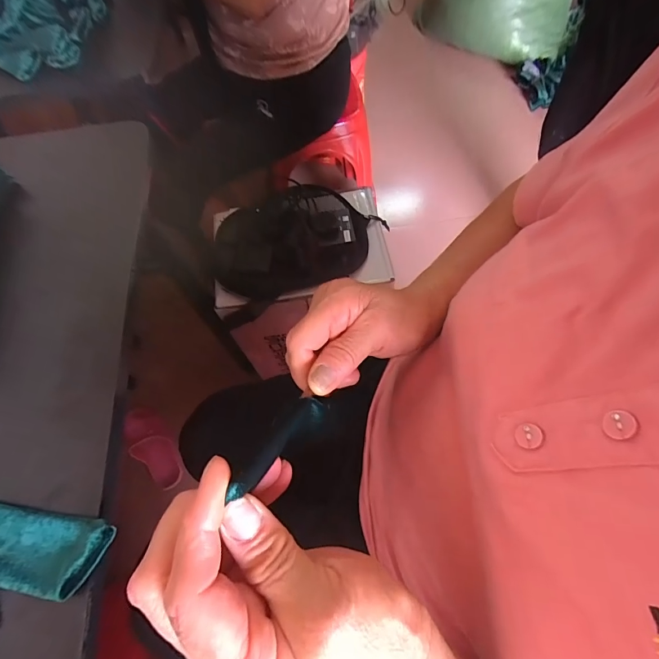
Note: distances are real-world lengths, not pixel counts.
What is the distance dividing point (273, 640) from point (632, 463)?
0.516ft

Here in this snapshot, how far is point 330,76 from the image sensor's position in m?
0.765

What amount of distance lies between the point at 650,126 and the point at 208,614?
0.289 metres

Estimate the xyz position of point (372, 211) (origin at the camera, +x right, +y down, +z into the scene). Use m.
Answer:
(0.086, -0.235, 0.746)

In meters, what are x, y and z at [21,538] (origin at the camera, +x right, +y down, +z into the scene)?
(-0.200, 0.136, 0.244)

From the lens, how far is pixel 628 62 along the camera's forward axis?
643 millimetres

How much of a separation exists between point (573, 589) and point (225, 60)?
0.911m

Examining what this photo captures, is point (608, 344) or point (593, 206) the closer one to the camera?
point (608, 344)

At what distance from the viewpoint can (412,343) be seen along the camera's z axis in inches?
10.33

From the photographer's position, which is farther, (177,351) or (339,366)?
(177,351)

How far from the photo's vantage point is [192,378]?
47.55 inches

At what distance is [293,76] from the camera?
72.2 centimetres

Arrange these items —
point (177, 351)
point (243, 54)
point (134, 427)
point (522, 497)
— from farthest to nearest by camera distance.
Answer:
1. point (177, 351)
2. point (134, 427)
3. point (243, 54)
4. point (522, 497)

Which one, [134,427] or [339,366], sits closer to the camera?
[339,366]

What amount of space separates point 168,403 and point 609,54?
1.318 m

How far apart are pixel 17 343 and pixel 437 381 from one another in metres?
0.388

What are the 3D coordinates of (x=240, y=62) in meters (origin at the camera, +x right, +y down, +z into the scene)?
(-0.170, -0.507, 0.713)

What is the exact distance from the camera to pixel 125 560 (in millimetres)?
751

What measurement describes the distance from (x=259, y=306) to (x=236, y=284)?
0.055 meters

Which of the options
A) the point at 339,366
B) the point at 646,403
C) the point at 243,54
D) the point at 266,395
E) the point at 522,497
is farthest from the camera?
the point at 243,54

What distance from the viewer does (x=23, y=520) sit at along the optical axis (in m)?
0.246

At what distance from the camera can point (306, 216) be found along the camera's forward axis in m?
0.651

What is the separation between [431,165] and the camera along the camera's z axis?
1559mm
